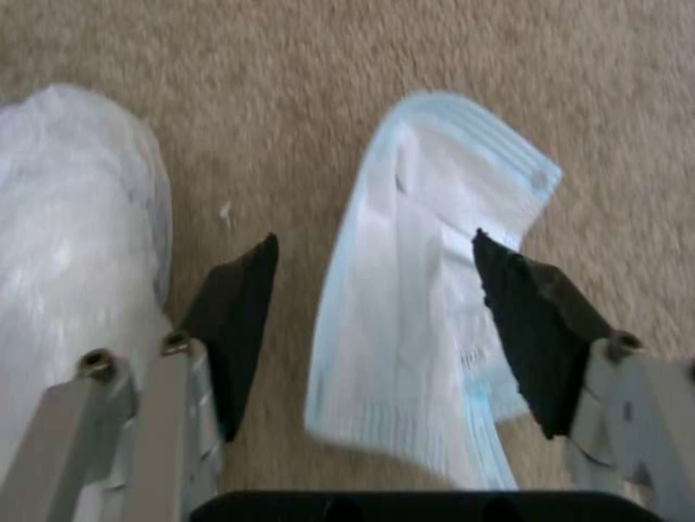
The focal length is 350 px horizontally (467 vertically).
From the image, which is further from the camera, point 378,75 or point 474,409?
point 378,75

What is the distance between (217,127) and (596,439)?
0.490 feet

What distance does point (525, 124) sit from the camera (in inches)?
7.03

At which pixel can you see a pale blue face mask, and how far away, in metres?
(427, 320), 0.140 metres

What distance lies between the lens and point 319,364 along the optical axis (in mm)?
138

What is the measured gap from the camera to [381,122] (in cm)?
16.3

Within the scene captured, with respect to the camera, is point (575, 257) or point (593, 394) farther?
point (575, 257)

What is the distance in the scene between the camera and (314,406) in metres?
0.135

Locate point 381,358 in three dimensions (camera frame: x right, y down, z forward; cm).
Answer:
(1.3, 2.8, 13.5)

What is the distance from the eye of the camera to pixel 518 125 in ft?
0.583

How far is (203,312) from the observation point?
8.6 centimetres

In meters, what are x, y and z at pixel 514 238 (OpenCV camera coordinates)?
(0.075, -0.007, 0.159)

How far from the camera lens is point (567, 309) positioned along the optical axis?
0.283ft

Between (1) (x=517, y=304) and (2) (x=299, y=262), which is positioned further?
(2) (x=299, y=262)

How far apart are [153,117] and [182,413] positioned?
0.115 m

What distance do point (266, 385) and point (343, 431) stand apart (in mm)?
32

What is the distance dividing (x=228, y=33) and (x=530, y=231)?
0.508 ft

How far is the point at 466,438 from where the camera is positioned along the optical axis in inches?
5.30
